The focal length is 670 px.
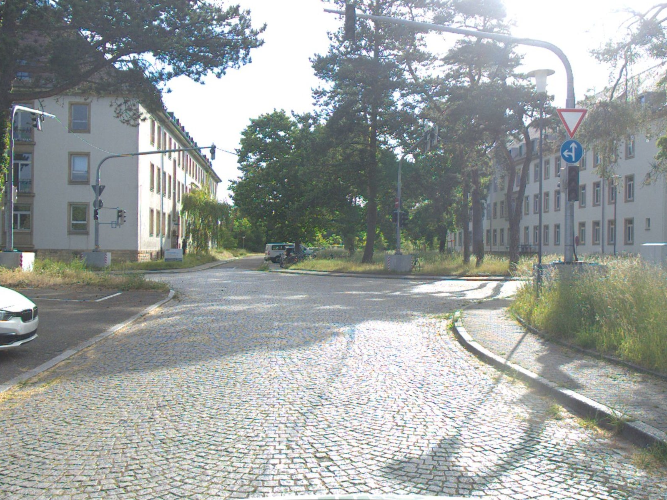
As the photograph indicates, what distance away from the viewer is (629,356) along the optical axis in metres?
8.68

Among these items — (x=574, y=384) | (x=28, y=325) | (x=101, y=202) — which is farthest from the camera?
(x=101, y=202)

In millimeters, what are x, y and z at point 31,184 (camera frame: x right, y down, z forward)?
(-24196, -4998, 53958)

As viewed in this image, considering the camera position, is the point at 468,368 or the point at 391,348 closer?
the point at 468,368

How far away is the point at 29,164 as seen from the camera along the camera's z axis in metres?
48.3

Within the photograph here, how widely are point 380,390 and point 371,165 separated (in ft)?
132

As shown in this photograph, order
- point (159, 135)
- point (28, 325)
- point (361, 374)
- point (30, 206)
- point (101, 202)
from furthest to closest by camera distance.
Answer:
1. point (159, 135)
2. point (30, 206)
3. point (101, 202)
4. point (28, 325)
5. point (361, 374)

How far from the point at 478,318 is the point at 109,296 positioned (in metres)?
10.7

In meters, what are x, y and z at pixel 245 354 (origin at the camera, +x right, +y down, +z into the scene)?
(-1.27, 1.43, 9.66)

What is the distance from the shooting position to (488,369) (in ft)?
29.9

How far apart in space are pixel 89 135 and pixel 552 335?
43973 millimetres

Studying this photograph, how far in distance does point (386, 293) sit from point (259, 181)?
1372 inches

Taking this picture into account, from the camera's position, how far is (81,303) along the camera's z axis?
17257 millimetres

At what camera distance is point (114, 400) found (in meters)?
6.78

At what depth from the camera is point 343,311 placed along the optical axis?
1615 centimetres

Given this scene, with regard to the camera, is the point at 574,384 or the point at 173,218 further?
the point at 173,218

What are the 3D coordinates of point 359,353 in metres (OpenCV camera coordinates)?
(0.38, 1.46, 9.98)

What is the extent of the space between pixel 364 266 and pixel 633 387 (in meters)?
37.4

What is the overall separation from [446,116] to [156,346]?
103ft

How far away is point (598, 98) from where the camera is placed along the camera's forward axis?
67.9 feet

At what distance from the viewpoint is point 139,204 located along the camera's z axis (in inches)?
1945

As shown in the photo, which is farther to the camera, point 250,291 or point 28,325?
point 250,291

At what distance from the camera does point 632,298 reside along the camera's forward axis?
9.67 meters
